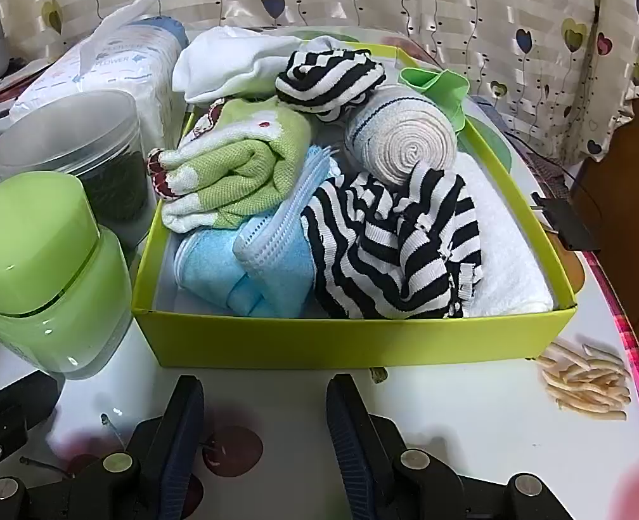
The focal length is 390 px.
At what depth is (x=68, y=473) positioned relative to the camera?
94mm

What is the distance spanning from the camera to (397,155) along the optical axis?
15.1cm

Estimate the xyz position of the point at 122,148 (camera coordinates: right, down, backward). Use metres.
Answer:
(-0.074, -0.044, -0.133)

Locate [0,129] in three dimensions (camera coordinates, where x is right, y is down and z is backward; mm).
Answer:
(-279, -127, -251)

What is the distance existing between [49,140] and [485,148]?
0.20m

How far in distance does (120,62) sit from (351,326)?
16.8cm

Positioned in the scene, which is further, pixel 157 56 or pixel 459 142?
pixel 459 142

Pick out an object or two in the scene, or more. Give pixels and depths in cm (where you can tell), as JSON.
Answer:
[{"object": "lime-green box", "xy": [352, 336], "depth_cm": 11.3}, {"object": "blue cloth", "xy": [232, 263]}, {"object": "white sock", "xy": [232, 60], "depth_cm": 15.9}, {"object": "rolled bandage", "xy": [403, 136], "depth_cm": 14.7}, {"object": "black-and-white striped cloth", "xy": [397, 244]}, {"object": "green towel", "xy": [245, 168], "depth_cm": 11.7}]

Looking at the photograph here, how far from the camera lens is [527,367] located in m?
0.14

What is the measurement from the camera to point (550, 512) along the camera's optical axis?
57 mm

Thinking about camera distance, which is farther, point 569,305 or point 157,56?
point 157,56

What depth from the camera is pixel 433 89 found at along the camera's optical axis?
0.624ft

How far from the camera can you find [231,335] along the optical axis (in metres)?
0.11

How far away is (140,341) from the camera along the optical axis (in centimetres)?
13.1

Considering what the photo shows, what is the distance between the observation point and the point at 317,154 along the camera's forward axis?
0.17m

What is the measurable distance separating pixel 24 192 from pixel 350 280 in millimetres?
112

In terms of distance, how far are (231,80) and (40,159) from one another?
91 mm

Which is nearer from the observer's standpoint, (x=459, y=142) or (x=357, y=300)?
(x=357, y=300)
